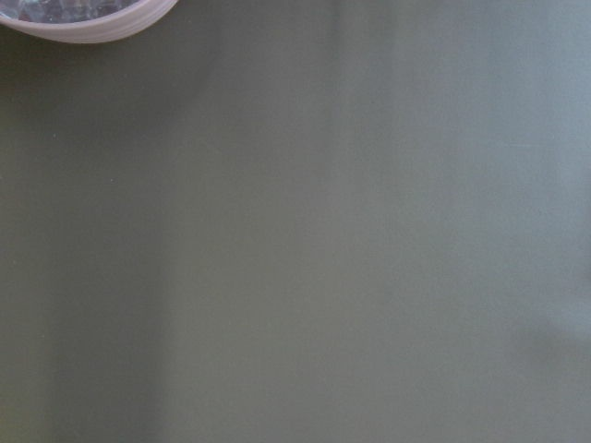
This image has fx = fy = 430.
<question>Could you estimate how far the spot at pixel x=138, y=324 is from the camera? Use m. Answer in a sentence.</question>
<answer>From where the picture was taken, the spot at pixel x=138, y=324 is about 0.35m away.</answer>
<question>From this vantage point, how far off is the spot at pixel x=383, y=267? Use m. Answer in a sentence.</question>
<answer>The picture puts the spot at pixel x=383, y=267 at a depth of 0.38m.</answer>
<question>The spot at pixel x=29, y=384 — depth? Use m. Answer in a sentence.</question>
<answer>The camera is separated from the spot at pixel x=29, y=384 by 0.34m.</answer>
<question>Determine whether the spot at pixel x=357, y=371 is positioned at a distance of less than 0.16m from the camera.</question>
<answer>no</answer>
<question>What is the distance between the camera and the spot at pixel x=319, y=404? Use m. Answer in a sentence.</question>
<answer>Seen from the camera, the spot at pixel x=319, y=404 lies at a depth of 0.37m.</answer>
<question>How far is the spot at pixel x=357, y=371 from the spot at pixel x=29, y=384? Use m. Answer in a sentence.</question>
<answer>From the spot at pixel x=357, y=371 to the spot at pixel x=29, y=384 it is 0.27m.</answer>
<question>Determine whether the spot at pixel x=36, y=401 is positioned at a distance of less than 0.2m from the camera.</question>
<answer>no</answer>
